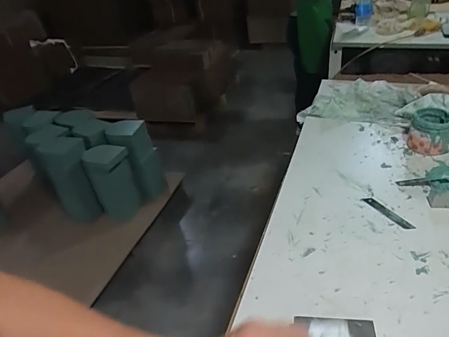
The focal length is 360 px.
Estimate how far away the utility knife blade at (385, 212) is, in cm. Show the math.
Opposite edges: (364, 198), (412, 229)
Actual size ≈ 10.1 cm
Size in pixels = sqrt((412 - 364)^2 + (229 - 198)^2) = 57 px
Distance = focal length * actual size / size in pixels = 360 * 10.1 / 57 = 63.8 cm
